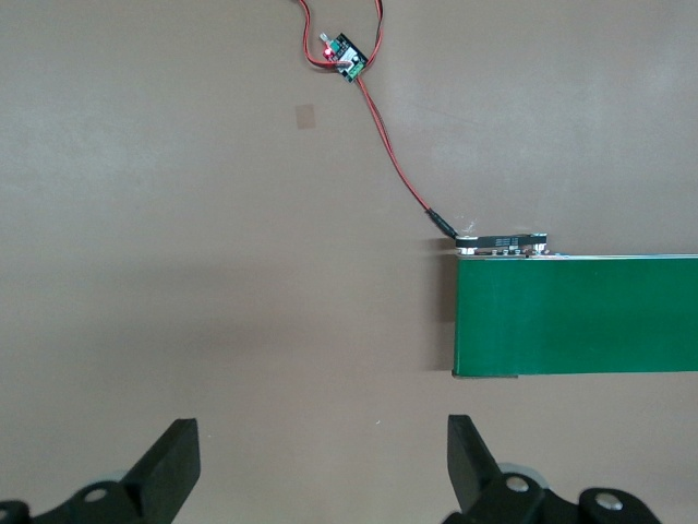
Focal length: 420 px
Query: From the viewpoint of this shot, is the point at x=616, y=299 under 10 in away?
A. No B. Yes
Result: A.
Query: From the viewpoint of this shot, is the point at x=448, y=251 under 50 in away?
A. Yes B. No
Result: A.
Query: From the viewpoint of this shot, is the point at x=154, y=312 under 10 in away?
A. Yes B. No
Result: B.
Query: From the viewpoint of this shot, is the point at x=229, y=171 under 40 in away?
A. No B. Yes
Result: B.
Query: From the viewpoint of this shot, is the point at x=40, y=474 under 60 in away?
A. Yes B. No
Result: A.
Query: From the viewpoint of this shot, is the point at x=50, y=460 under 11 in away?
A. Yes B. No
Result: B.
